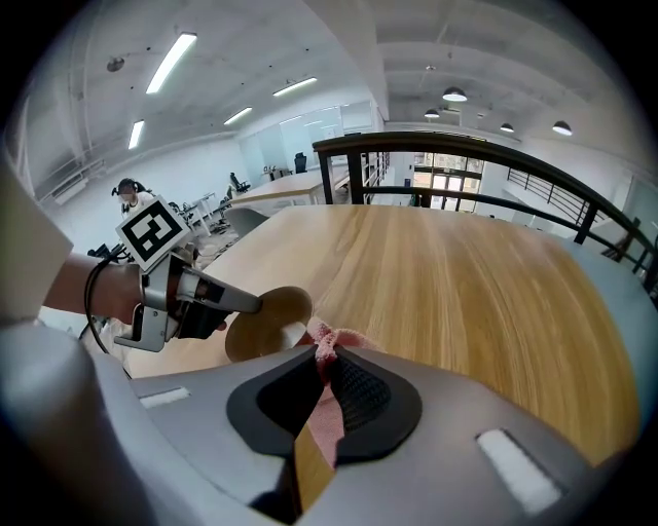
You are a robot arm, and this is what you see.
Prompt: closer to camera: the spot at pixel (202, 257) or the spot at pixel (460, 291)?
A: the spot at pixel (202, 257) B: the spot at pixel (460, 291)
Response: B: the spot at pixel (460, 291)

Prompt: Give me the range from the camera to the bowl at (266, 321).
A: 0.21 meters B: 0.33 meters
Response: A: 0.21 meters

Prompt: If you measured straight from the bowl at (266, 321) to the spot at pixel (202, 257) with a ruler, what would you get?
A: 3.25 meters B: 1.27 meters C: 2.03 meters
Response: A: 3.25 meters

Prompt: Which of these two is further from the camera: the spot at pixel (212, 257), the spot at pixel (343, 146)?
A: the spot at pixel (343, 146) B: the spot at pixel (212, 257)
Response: B: the spot at pixel (212, 257)

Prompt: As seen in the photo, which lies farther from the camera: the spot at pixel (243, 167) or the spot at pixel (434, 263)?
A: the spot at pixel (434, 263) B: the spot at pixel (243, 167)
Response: B: the spot at pixel (243, 167)

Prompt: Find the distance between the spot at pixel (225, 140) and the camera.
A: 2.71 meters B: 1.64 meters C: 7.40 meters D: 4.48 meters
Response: D: 4.48 meters

